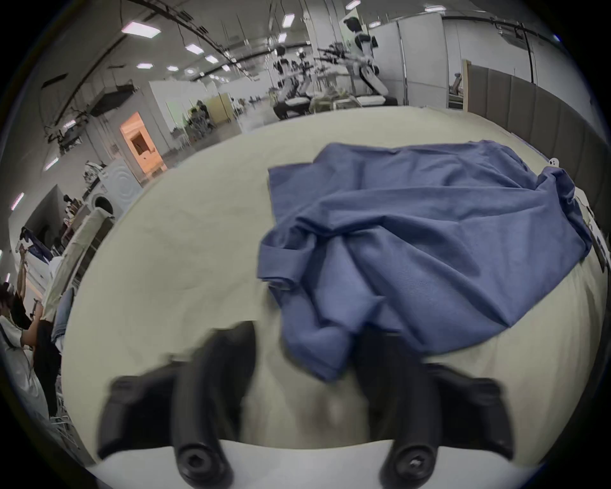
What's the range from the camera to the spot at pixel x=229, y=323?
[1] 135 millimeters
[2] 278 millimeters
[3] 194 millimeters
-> 1
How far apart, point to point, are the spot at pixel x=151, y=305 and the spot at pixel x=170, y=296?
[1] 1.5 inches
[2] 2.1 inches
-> 1
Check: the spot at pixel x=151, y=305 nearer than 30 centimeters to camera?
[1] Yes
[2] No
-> 1
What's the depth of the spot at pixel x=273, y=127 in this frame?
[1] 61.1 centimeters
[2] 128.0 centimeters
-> 1
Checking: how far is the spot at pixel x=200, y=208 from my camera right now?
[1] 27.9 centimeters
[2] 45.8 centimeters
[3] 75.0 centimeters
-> 1
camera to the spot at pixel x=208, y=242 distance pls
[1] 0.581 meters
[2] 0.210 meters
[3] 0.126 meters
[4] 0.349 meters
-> 2
